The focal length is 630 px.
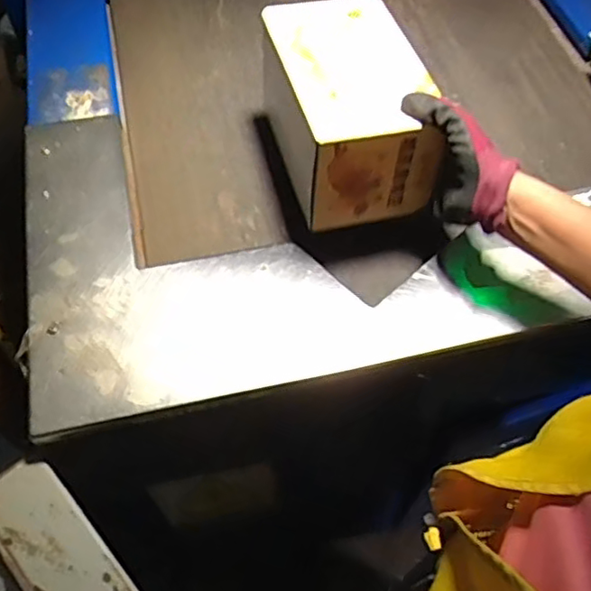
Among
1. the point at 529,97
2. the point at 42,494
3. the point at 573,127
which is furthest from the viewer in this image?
the point at 529,97

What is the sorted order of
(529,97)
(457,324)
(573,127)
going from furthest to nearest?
(529,97) > (573,127) > (457,324)

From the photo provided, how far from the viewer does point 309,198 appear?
24.49 inches

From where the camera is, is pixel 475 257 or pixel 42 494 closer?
pixel 42 494

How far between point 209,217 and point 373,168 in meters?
0.214

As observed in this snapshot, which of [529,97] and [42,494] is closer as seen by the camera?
[42,494]

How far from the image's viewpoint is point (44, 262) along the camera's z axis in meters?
0.634

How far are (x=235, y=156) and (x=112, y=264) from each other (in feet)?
0.671

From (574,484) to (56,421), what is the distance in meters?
0.415

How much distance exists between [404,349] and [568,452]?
0.244 m

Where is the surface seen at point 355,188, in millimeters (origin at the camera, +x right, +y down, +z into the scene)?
(58, -103, 600)

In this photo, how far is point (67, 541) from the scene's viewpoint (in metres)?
0.526

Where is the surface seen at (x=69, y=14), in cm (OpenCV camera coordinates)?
(-31.1, -38.7, 86.7)

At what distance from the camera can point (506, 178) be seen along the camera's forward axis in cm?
53.5

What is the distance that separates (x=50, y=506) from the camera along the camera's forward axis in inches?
21.30

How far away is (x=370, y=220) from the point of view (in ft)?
2.129

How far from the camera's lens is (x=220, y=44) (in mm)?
856

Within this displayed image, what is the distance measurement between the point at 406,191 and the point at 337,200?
7.0 cm

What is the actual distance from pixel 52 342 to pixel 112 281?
0.080 metres

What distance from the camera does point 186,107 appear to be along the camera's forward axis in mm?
816

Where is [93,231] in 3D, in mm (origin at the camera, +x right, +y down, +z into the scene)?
(-210, -67, 654)

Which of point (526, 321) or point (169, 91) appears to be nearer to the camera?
point (526, 321)

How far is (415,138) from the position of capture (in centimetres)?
55.7
